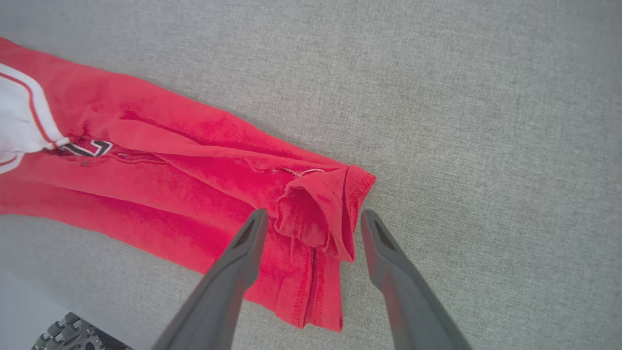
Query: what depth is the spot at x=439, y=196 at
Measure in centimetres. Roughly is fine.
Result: 15 cm
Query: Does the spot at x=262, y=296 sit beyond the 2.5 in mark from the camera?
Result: yes
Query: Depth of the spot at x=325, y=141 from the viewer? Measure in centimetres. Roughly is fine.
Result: 17 cm
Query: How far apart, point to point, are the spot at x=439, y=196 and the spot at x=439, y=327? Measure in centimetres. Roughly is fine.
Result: 11 cm
